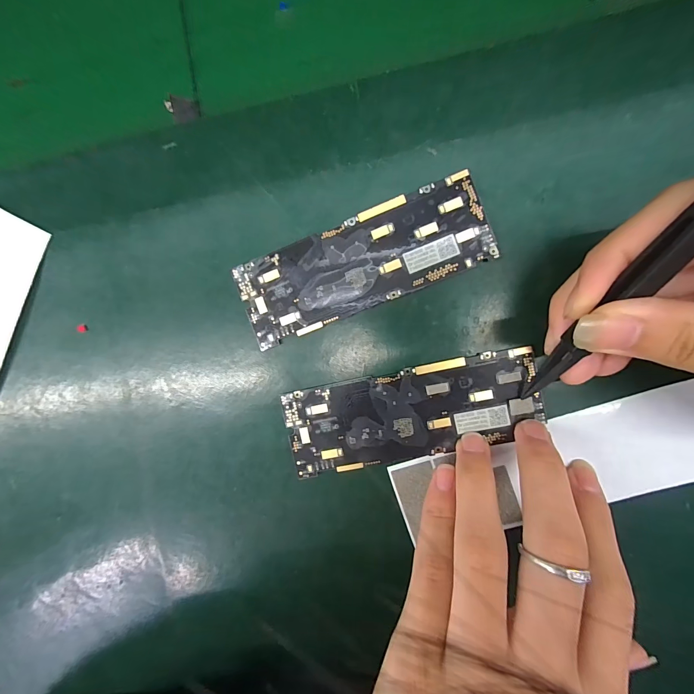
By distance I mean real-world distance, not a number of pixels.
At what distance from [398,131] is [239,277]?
0.105m

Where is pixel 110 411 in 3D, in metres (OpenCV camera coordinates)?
(-0.134, 0.037, 0.191)

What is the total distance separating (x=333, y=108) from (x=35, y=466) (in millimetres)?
261

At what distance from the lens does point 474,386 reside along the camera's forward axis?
0.533 feet

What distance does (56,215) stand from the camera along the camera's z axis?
7.26 inches

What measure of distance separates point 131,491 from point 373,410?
14.9 centimetres

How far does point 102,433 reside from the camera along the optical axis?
0.192m

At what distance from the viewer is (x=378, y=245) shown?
16.5 centimetres

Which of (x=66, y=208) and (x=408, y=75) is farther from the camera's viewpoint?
(x=66, y=208)

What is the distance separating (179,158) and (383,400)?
6.38 inches

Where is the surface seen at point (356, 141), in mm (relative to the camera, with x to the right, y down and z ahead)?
(4, -99, 162)

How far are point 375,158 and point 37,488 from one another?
0.268 m

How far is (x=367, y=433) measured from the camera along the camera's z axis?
0.170 metres

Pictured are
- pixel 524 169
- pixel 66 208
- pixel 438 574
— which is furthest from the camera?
pixel 66 208

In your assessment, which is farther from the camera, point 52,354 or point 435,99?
point 52,354

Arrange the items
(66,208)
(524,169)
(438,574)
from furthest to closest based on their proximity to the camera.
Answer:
(66,208) > (524,169) > (438,574)

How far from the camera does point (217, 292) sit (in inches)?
7.03

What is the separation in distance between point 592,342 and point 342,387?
0.105 m

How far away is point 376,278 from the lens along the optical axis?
0.166 metres

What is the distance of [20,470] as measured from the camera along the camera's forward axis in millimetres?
202

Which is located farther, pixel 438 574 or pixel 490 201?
pixel 490 201

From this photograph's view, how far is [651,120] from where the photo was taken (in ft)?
0.482

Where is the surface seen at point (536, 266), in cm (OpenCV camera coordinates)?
(8.9, -3.8, 15.9)
